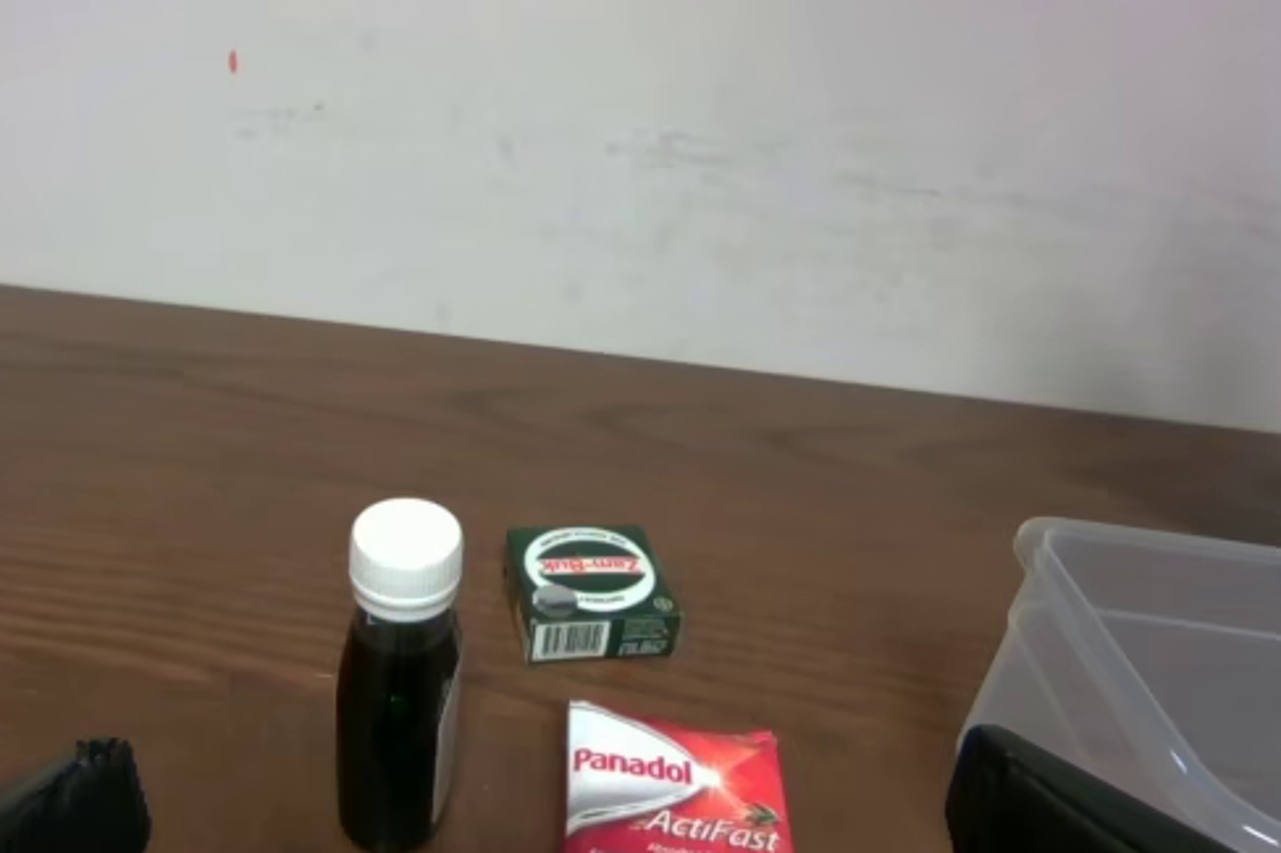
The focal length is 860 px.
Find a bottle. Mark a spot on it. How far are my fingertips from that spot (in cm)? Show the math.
Where the fingertips would meet: pixel (517, 776), depth ≈ 9.5 cm
Bottle: pixel (400, 667), depth ≈ 22.9 cm
Forward = object depth - fingertip depth = 22.9 - 9.5 = 13.4 cm
Right of the fingertips ≈ -3.3 cm
Down from the fingertips ≈ 1.8 cm
Straight-line distance = √(forward² + right² + down²) = √(13.4² + (-3.3)² + 1.8²) = 13.9 cm
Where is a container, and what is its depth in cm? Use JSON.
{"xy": [1177, 667], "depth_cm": 31.2}
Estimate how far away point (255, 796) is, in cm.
28.0
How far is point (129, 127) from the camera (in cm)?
55.2
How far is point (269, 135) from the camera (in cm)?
54.8
